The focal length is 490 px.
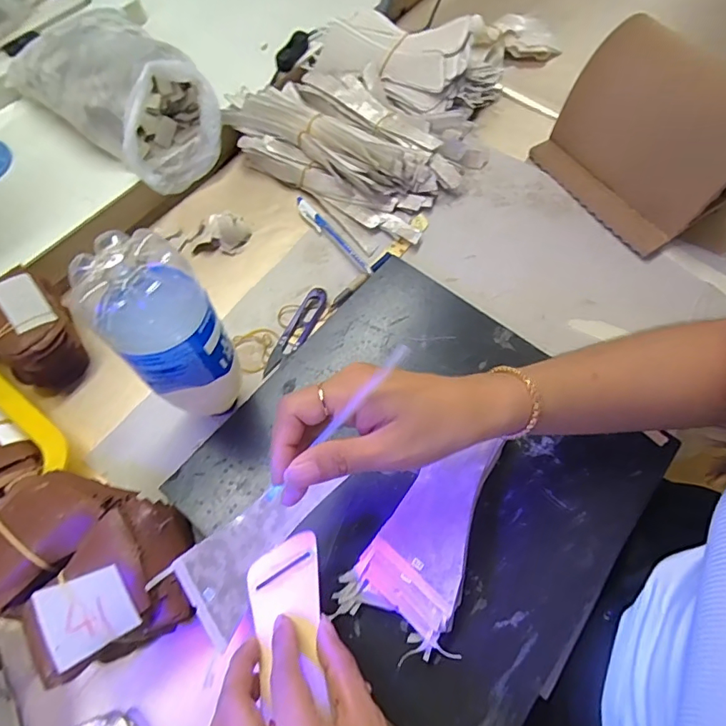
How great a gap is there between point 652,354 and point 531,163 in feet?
1.105

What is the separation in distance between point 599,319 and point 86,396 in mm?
487

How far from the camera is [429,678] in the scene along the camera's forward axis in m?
0.335

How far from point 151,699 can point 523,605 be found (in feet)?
0.897

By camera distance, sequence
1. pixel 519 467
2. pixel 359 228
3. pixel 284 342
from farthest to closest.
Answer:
pixel 359 228
pixel 284 342
pixel 519 467

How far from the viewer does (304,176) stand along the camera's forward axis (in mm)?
535

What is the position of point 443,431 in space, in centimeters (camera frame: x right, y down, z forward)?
(4.4, 3.7, 26.5)

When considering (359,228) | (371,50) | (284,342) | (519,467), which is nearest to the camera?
(519,467)

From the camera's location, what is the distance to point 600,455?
39.6 centimetres

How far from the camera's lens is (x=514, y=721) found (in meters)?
0.324

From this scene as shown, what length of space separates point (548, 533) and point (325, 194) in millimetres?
398

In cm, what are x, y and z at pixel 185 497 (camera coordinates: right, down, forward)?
(-14.0, 10.6, 38.6)

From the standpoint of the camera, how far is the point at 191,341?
0.301 meters

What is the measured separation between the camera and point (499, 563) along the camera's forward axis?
1.201 feet

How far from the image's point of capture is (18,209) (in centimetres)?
51.5

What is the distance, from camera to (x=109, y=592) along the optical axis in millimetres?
299

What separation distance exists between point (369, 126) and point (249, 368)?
30.8 centimetres

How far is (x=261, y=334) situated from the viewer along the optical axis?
471 mm

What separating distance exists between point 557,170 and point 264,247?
0.343 metres

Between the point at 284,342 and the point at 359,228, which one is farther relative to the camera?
the point at 359,228

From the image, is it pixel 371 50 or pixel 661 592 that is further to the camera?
pixel 371 50

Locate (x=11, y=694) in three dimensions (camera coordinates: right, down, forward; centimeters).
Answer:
(-24.6, 23.2, 34.3)

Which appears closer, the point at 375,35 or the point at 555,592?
the point at 555,592
